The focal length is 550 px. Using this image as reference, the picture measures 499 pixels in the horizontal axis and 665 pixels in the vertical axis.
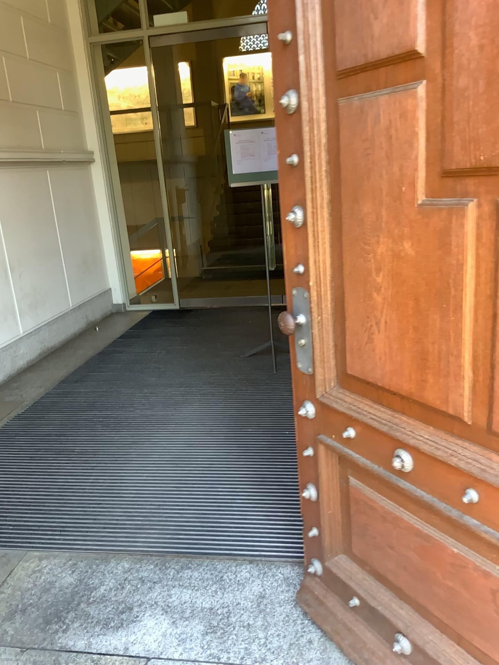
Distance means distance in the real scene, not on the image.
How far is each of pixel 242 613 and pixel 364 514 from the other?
2.16ft

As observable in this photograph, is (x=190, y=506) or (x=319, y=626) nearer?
(x=319, y=626)

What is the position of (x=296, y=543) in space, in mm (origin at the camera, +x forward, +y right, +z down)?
(2277, 198, 900)

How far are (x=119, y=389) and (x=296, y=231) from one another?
2.80m

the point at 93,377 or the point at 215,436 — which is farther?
the point at 93,377

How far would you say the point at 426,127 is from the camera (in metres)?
1.14

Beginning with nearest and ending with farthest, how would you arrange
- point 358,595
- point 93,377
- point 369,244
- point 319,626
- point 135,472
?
1. point 369,244
2. point 358,595
3. point 319,626
4. point 135,472
5. point 93,377

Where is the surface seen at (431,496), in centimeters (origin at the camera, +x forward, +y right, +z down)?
(136, 45, 42)

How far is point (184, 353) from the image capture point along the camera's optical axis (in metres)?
4.70

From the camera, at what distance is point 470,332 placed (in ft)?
3.82

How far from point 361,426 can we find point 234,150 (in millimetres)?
3059

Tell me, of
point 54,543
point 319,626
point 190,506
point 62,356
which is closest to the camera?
point 319,626

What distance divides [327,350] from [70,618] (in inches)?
53.5

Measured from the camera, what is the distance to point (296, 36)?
1.40m

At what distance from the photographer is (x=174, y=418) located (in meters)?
3.55

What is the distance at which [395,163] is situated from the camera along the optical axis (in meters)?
1.23

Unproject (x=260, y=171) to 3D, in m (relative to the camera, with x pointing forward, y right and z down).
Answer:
(4.16, 0.09, -1.16)

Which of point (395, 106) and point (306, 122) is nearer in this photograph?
point (395, 106)

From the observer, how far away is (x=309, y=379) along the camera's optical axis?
169 centimetres

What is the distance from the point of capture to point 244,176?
417 cm

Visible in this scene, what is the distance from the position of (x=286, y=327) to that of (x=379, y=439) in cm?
44

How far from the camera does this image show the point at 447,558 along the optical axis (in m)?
1.36

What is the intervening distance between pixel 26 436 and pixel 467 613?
289 cm
